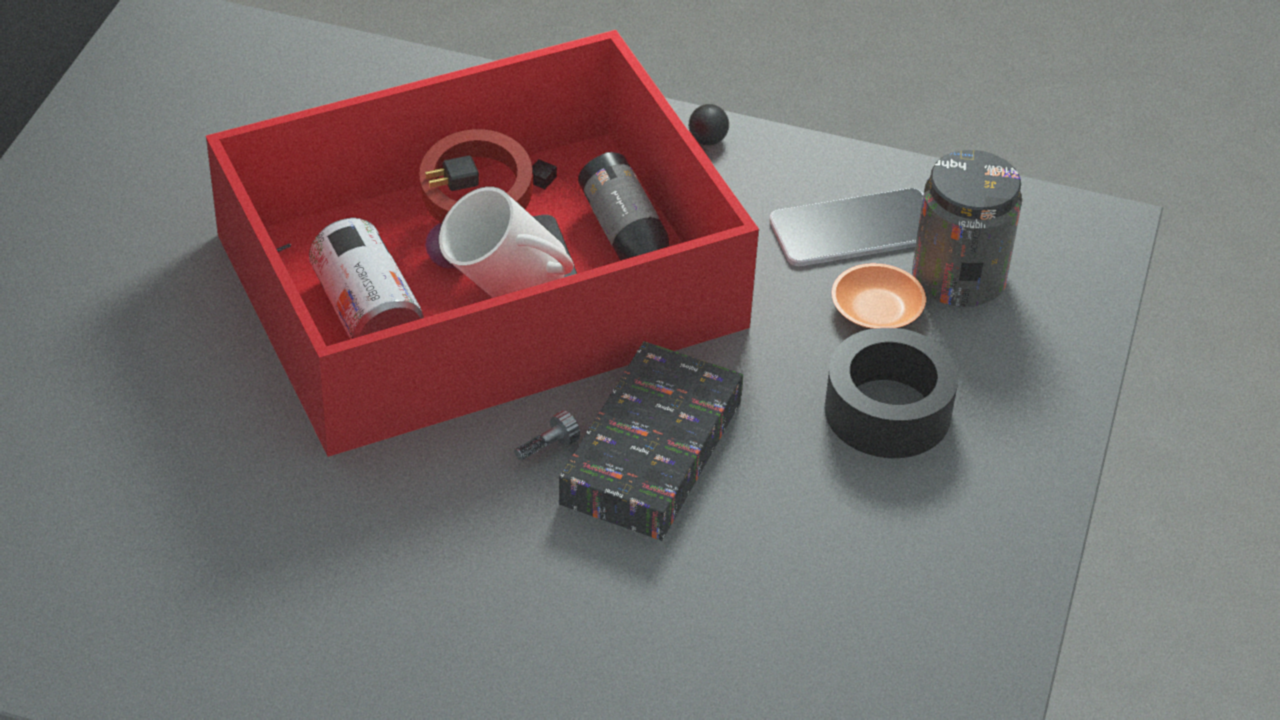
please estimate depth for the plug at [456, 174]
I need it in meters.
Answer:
2.21
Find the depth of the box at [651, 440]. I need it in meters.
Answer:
2.06
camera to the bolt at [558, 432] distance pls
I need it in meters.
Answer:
2.08
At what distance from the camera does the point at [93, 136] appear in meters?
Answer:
2.36
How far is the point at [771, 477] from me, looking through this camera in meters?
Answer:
2.08
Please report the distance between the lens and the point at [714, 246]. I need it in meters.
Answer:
2.11
